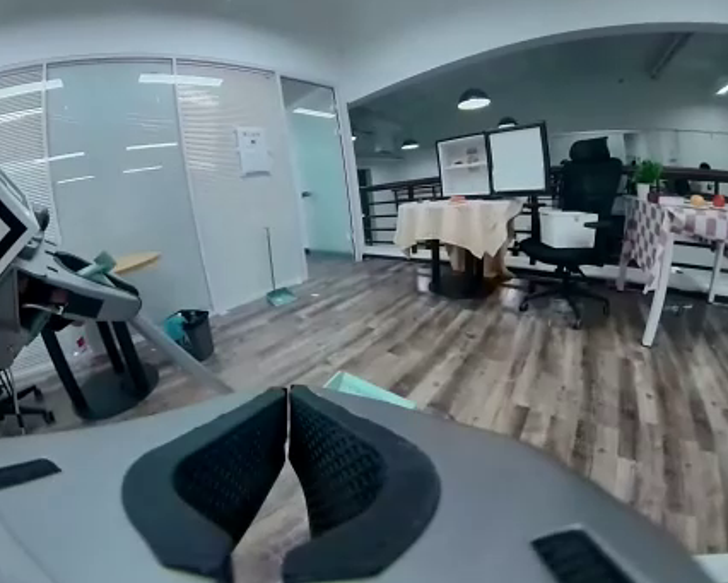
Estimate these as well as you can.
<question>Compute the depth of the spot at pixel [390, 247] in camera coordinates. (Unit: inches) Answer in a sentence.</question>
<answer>The camera sees the spot at pixel [390, 247] at a depth of 144.5 in.</answer>
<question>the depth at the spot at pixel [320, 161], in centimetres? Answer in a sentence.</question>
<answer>The distance between the lens and the spot at pixel [320, 161] is 322.1 cm.</answer>
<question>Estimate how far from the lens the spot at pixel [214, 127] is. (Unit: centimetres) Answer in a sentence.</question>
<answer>Seen from the camera, the spot at pixel [214, 127] lies at a depth of 173.8 cm.</answer>
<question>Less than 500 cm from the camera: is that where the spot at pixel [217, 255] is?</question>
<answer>Yes</answer>
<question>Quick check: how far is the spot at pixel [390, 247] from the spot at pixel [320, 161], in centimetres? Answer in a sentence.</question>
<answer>The segment joining the spot at pixel [390, 247] and the spot at pixel [320, 161] has a length of 154.1 cm.</answer>
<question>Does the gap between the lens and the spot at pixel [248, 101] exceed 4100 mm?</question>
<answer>No</answer>
